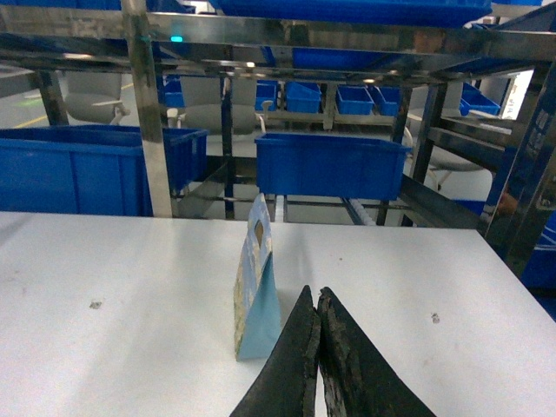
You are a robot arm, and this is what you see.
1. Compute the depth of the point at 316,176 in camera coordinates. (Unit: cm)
106.0 centimeters
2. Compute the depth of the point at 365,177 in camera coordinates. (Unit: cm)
105.9 centimeters
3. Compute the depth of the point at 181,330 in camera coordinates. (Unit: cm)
43.9 centimeters
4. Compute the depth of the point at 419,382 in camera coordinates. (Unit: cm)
39.2 centimeters
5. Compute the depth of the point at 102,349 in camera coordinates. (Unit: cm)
40.9 centimeters
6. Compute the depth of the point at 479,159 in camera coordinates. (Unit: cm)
95.3 centimeters
